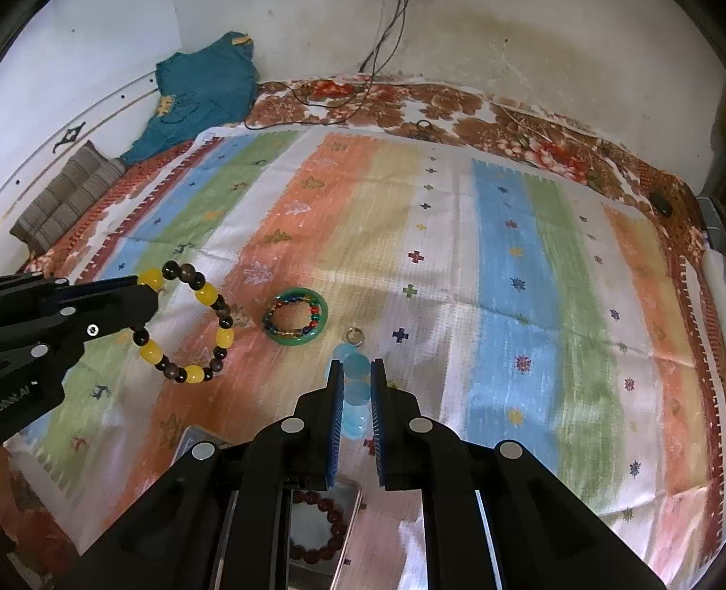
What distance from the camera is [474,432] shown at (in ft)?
0.775

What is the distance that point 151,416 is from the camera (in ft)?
0.740

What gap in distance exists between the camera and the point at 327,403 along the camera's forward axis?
0.089 metres

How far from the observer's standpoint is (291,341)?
294 mm

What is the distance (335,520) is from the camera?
187mm

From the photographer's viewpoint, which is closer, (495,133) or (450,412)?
(450,412)

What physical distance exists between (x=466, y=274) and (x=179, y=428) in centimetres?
36.9

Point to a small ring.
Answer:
(355,334)

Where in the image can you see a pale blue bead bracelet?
[353, 394]

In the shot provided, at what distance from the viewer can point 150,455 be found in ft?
0.660

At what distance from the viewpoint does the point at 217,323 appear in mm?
302

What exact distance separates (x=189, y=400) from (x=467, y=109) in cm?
86.3

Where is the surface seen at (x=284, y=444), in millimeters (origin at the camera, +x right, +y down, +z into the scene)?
(-21, 40, 68)

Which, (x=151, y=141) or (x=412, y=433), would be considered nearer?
(x=412, y=433)

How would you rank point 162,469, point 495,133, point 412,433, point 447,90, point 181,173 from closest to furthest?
1. point 412,433
2. point 162,469
3. point 181,173
4. point 495,133
5. point 447,90

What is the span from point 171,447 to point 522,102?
1085 mm

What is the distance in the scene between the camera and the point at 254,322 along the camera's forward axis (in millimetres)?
310

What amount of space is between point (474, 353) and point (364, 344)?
117 millimetres

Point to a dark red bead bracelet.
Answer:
[322,521]

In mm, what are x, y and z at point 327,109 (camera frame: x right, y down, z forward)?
(-95, -502, 667)
